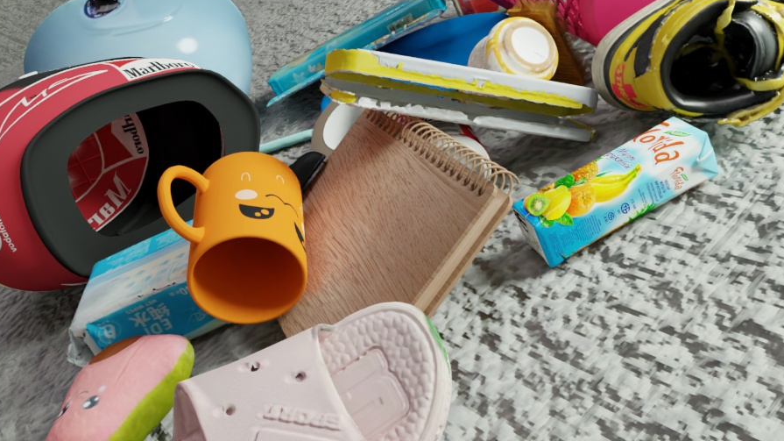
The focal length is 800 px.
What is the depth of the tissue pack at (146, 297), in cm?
62.0
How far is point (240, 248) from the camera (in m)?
0.512
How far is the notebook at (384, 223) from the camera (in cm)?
54.2
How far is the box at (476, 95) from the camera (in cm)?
59.3
